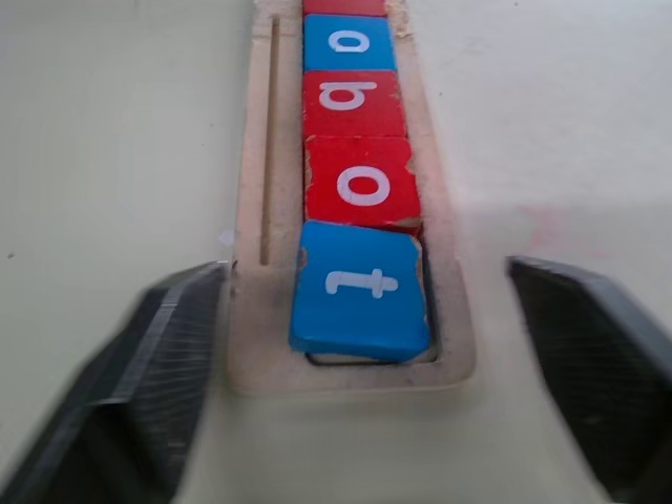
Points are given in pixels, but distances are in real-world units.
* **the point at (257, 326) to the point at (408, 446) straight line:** 4.4 centimetres
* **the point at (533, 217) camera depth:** 12.5 centimetres
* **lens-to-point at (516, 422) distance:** 9.3 centimetres
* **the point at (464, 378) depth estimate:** 9.6 centimetres
